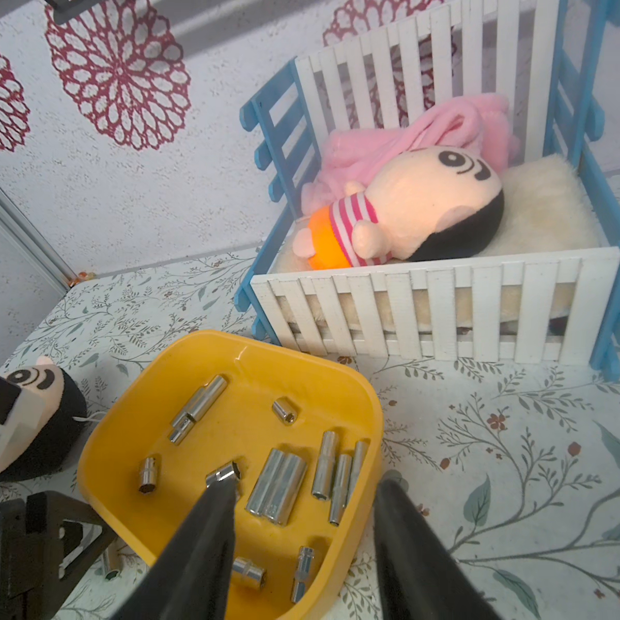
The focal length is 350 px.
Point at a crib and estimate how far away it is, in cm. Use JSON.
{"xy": [325, 80], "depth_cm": 43.5}
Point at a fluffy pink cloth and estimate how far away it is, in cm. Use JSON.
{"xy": [466, 121], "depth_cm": 31.7}
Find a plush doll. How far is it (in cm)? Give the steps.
Pixel: (428, 210)
Edges: (313, 213), (502, 197)
Apparent span = sqrt((502 - 313)^2 + (213 - 197)^2) = 190 px
True span ≈ 15.9 cm
Distance from the camera = focal length * true span / apparent span = 350 * 15.9 / 190 = 29.3 cm
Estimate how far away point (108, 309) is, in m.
0.615
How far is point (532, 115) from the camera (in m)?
0.396
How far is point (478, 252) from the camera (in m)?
0.292
